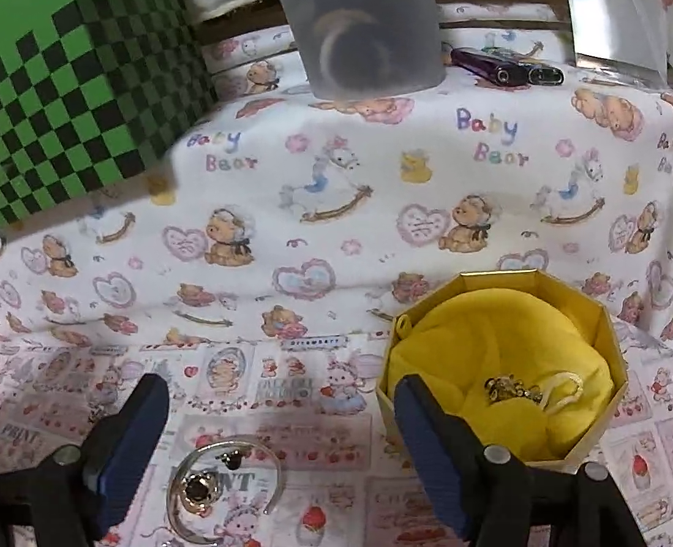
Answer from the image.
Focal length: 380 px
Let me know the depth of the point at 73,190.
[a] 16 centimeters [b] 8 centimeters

a

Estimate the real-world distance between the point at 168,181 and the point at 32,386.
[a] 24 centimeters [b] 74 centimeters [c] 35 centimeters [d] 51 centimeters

a

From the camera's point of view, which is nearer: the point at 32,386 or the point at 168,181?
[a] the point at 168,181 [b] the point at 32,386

a

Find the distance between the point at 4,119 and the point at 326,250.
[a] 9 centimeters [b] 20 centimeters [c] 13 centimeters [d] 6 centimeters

b

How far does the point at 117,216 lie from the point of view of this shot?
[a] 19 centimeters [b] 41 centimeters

a

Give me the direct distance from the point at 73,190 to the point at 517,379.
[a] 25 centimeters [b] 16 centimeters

a

